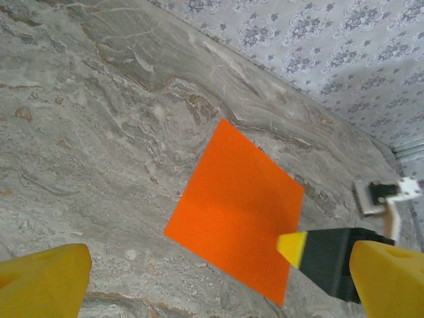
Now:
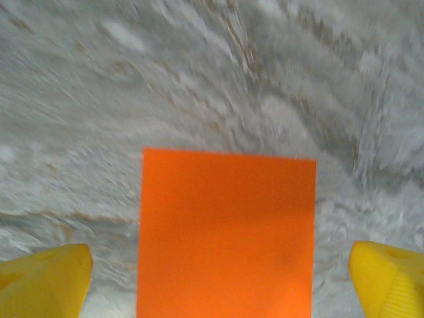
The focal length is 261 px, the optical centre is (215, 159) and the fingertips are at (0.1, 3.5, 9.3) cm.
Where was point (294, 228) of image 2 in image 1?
out of view
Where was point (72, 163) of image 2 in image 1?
[164, 265]
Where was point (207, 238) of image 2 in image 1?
out of view
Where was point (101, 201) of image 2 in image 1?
[176, 295]
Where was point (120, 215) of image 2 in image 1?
[186, 308]
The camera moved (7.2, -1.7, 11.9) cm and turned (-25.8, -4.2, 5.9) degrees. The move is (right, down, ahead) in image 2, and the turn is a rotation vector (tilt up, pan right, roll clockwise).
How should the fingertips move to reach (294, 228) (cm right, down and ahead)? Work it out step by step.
Same point in image 1: out of view, so can't triangulate
Depth ≈ 27.9 cm
Right of the camera = (x − centre x) × depth / focal length = (294 − 215) × 27.9 / 261 = 8.4 cm
Down from the camera = (y − centre y) × depth / focal length = (228 − 159) × 27.9 / 261 = 7.4 cm
Offset = (right, down, depth) − fingertips = (8.4, 7.4, 27.9) − (0.1, 3.5, 9.3) = (8.3, 3.9, 18.6) cm
Between the fingers? no
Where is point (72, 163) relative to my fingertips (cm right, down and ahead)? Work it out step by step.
Same point in image 1: (164, 265)
Lens distortion: small
With the camera's turn undone = (164, 265) rotated by (25.8, 4.2, -5.9) degrees = (191, 145)
Shift in x = 191 − 72 = 119 px
Pixels from centre = 191 − 215 = -24 px
Depth = (focal length × move right − pixels from centre × move ahead) / shift = (261 × 7.2 − (-24) × 11.9) / 119 = (1879.2 − (-285.6)) / 119 = 2164.8 / 119 = 18.2 cm
Right of the camera = (x − centre x) × depth / focal length = (72 − 215) × 18.2 / 261 = -10.0 cm
Down from the camera = (y − centre y) × depth / focal length = (163 − 159) × 18.2 / 261 = 0.3 cm
Offset = (right, down, depth) − fingertips = (-10.0, 0.3, 18.2) − (0.1, 3.5, 9.3) = (-10.1, -3.2, 8.9) cm
Between the fingers? no
